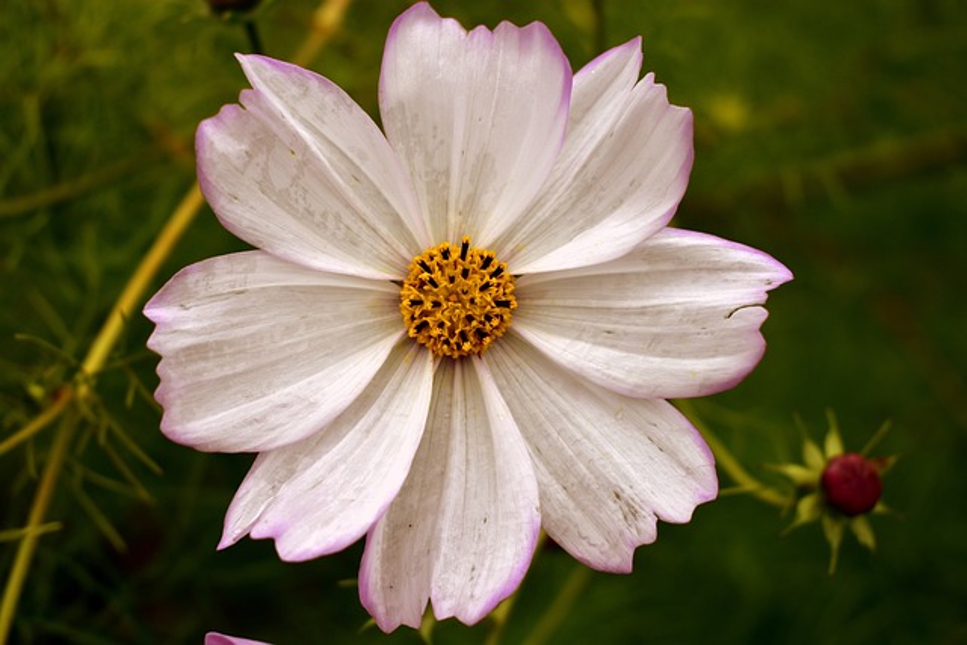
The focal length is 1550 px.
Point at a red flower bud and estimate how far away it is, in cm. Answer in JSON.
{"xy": [851, 484], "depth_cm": 18.7}
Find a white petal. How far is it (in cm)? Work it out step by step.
Position in the image: (656, 314)
Endpoints: (514, 327), (789, 278)
Size in the image = sqrt((789 - 514)**2 + (327 - 278)**2) = 279 px
Physical size ~ 3.1 cm
Depth = focal length * physical size / size in the image = 1550 * 3.1 / 279 = 17.2 cm
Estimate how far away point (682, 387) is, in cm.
17.1
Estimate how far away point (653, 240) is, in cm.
17.3
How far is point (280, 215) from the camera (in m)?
0.170
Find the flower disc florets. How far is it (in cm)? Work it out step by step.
Position in the image: (457, 299)
Endpoints: (417, 342), (496, 259)
Size in the image = sqrt((496 - 417)**2 + (342 - 259)**2) = 115 px
Physical size ~ 1.4 cm
Depth = focal length * physical size / size in the image = 1550 * 1.4 / 115 = 18.9 cm
